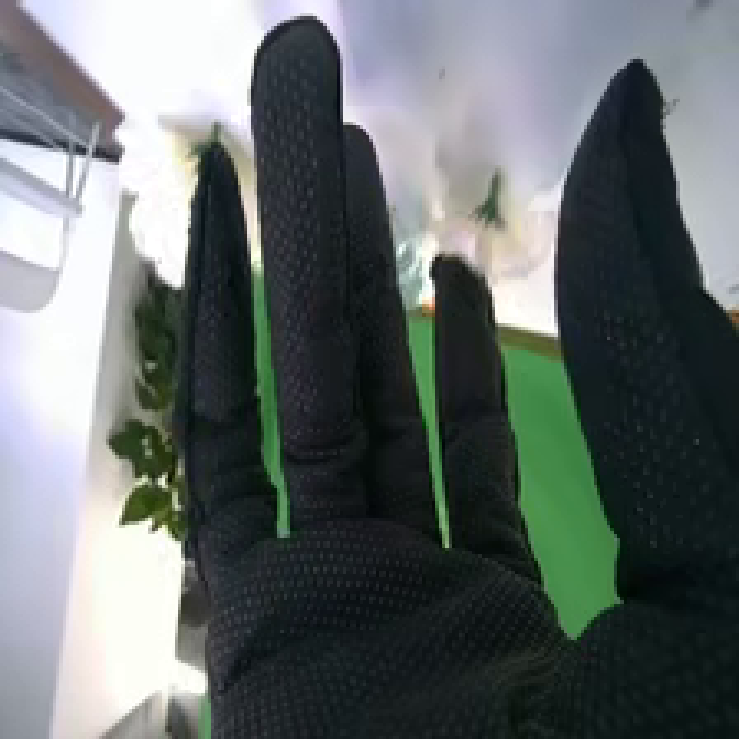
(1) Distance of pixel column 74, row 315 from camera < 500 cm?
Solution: Yes.
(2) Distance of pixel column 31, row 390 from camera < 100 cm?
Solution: No.
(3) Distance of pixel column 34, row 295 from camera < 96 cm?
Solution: No.
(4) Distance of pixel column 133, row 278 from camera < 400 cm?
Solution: Yes.
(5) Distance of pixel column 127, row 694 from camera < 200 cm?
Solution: No.
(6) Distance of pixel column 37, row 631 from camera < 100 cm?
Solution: No.
